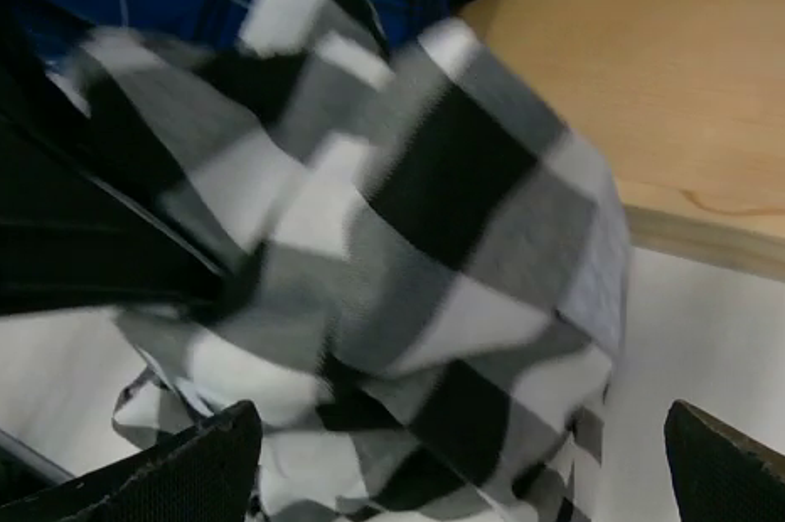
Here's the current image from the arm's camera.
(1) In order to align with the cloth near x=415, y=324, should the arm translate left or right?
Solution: left
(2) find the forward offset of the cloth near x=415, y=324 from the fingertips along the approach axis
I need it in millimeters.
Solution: 35
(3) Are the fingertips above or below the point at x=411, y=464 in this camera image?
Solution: above
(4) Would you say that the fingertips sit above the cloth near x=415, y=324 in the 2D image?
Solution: no
